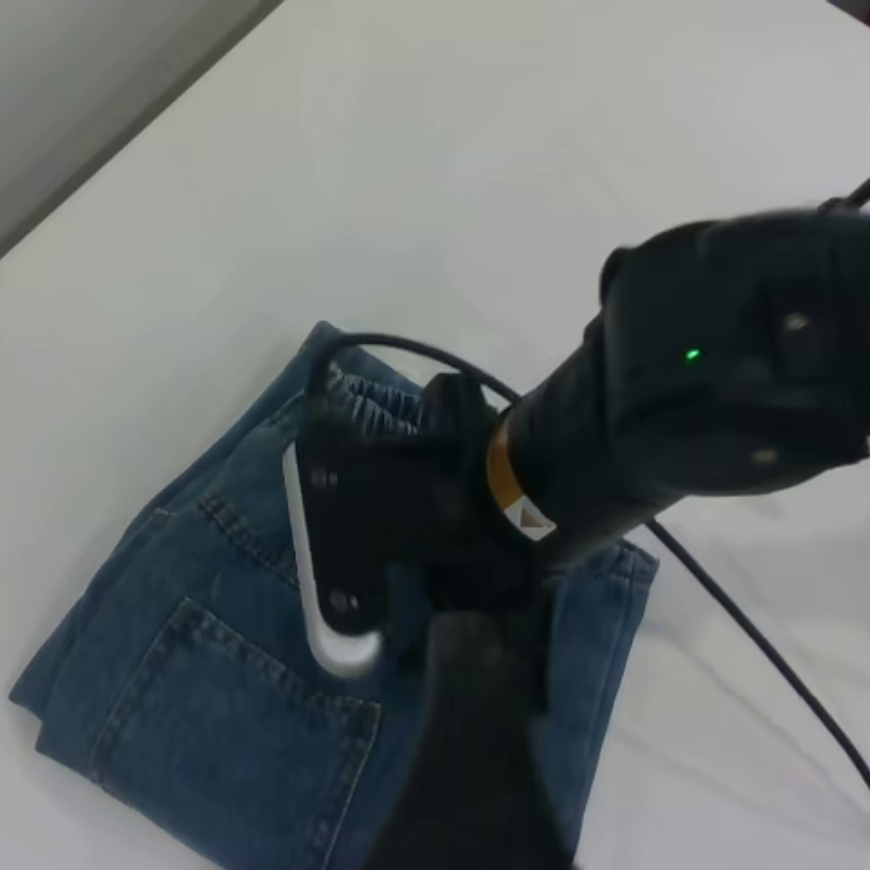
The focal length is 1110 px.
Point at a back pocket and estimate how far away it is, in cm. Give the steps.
Location: (241, 760)
Endpoints: (126, 687), (345, 811)
Size in the image = sqrt((345 - 126)**2 + (811 - 687)**2) = 252 px
Real size ~ 12.1 cm
Depth = focal length * real size / size in the image = 1110 * 12.1 / 252 = 53.3 cm
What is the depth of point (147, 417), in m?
0.635
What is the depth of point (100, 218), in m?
0.686
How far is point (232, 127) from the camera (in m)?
0.714
